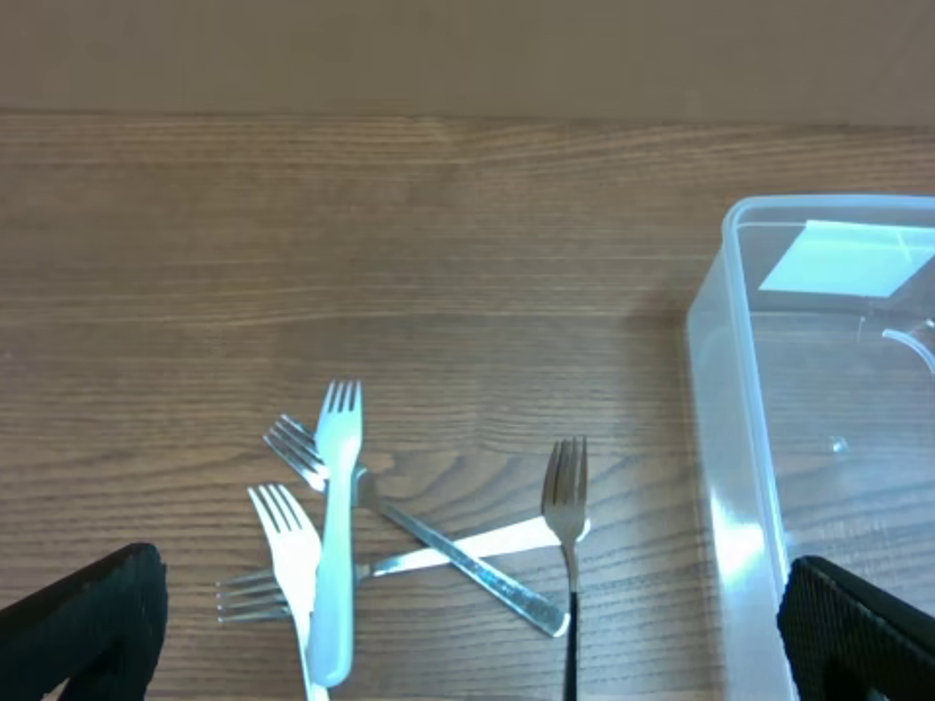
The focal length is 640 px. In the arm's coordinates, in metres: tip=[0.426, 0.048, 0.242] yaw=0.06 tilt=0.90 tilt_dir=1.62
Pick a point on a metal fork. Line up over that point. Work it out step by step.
Metal fork: pixel (563, 497)
Spot straight below the gripper: (461, 632)
Gap right in the image ≈ 0.055 m
Gap up in the image ≈ 0.070 m
Image right, in the arm's axes = (cos(yaw), sin(yaw)) = (cos(0.06), sin(0.06)) = (0.998, 0.060)
Image up, in the arm's axes = (-sin(yaw), cos(yaw)) = (-0.060, 0.998)
Move = gap right × image right + gap up × image up = 0.055 × (0.998, 0.060) + 0.070 × (-0.060, 0.998) = (0.051, 0.073) m
Goal = tip + move = (0.426, 0.048) + (0.051, 0.073) = (0.477, 0.121) m
Distance to move = √(0.051² + 0.073²) = 0.089 m
Lined up already (within 0.02 m)? 0.089 ≥ 0.02, so no
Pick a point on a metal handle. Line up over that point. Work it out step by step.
Metal handle: pixel (546, 616)
Spot straight below the gripper: (461, 632)
Gap right in the image ≈ 0.044 m
Gap up in the image ≈ 0.008 m
Image right, in the arm's axes = (cos(yaw), sin(yaw)) = (cos(0.06), sin(0.06)) = (0.998, 0.060)
Image up, in the arm's axes = (-sin(yaw), cos(yaw)) = (-0.060, 0.998)
Move = gap right × image right + gap up × image up = 0.044 × (0.998, 0.060) + 0.008 × (-0.060, 0.998) = (0.043, 0.011) m
Goal = tip + move = (0.426, 0.048) + (0.043, 0.011) = (0.469, 0.059) m
Distance to move = √(0.043² + 0.011²) = 0.044 m
Lined up already (within 0.02 m)? 0.044 ≥ 0.02, so no
